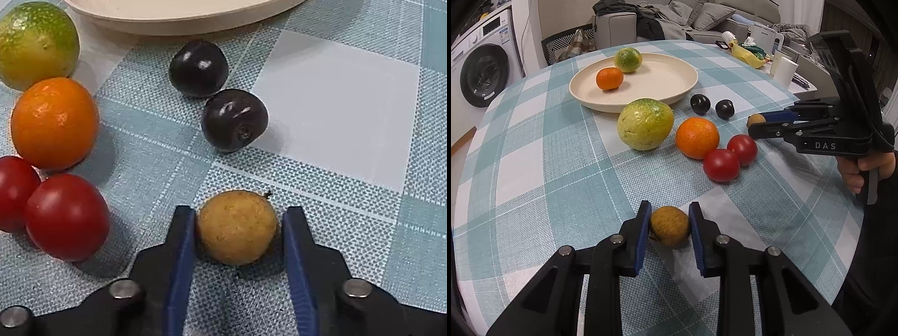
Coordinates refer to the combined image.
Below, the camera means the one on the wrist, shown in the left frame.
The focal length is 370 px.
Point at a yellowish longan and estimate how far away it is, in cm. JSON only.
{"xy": [236, 226], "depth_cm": 10.9}
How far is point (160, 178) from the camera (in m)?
0.150
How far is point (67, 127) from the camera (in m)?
0.137
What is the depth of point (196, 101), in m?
0.172
